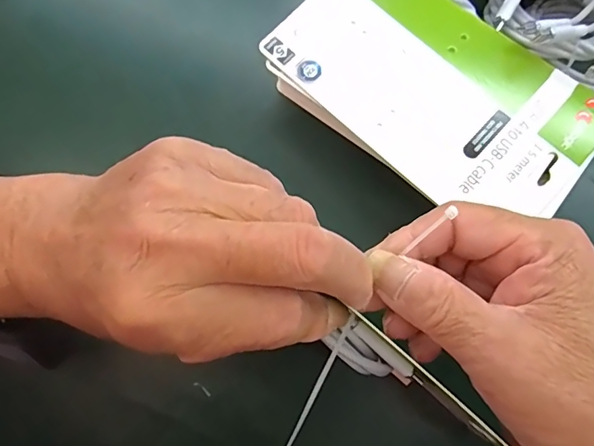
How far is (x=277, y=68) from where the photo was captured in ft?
0.929

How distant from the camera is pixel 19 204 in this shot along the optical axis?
0.207m

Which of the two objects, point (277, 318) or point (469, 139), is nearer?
point (277, 318)

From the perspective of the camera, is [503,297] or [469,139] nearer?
[503,297]

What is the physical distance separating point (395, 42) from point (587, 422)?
216 mm

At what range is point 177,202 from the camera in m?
0.161

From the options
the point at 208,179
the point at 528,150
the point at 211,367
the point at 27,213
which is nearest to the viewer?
the point at 208,179

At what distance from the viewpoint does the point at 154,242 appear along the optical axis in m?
0.153

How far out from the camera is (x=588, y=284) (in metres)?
0.172

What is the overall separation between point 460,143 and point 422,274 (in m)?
0.108

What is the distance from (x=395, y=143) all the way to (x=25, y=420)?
0.259 metres

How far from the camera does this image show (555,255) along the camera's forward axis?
17.7 centimetres

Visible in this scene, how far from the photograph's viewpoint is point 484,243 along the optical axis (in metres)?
0.190

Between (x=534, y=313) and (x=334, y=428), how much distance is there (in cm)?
15.7

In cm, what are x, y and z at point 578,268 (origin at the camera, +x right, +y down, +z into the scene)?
(10.5, 1.7, 17.5)

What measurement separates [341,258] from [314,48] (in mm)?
166

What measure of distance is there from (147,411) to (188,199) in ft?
0.568

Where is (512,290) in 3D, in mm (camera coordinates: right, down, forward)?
(83, 26, 182)

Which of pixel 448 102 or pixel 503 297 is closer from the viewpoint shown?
pixel 503 297

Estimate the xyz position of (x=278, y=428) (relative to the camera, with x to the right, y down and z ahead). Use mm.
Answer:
(-11, 119, 282)

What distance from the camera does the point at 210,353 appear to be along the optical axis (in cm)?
16.0

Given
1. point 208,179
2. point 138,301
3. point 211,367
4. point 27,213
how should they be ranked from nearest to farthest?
1. point 138,301
2. point 208,179
3. point 27,213
4. point 211,367

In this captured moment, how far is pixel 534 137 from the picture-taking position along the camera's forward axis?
10.23 inches
